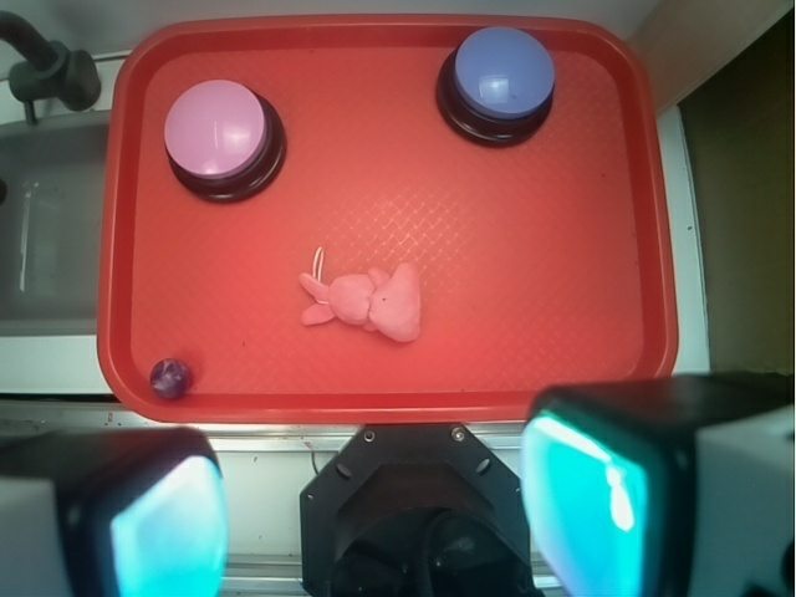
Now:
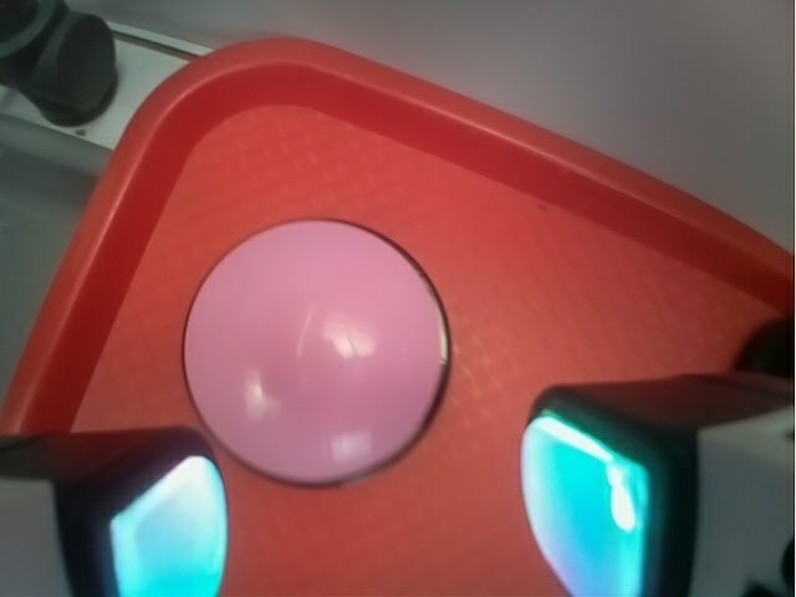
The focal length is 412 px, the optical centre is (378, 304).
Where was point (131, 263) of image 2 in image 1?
[137, 145]
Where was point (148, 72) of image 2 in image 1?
[113, 70]
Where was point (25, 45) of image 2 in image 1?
[59, 70]
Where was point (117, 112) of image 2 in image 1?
[105, 94]
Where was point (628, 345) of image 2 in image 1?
[375, 95]
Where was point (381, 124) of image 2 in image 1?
[223, 46]
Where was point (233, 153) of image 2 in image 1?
[164, 86]
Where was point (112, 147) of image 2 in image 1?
[110, 107]
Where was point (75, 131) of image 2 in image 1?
[89, 109]
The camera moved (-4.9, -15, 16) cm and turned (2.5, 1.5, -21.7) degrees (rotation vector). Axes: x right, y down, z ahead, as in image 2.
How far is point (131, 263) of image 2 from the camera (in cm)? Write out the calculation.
In image 1: (137, 145)
Lens distortion: too large to triangulate
Estimated depth ≈ 13.6 cm
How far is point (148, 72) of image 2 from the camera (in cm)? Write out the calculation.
In image 1: (113, 70)
Lens distortion: too large to triangulate
Estimated depth ≈ 15.6 cm
